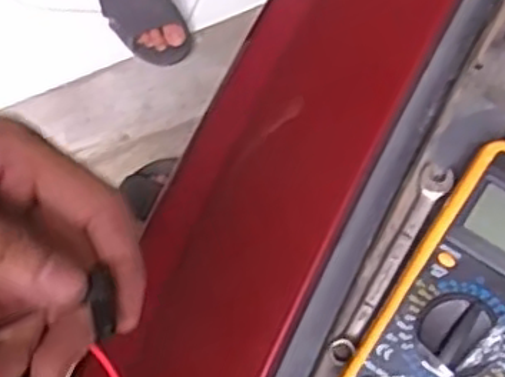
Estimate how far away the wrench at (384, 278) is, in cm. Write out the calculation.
Edge pixels: (442, 171), (337, 365)
Actual span across the line of sight ≈ 13.6 cm
Apparent span = sqrt((442 - 337)^2 + (365 - 171)^2) = 221 px
Focal length ≈ 820 px
Distance from the camera = focal length * actual span / apparent span = 820 * 13.6 / 221 = 50.5 cm
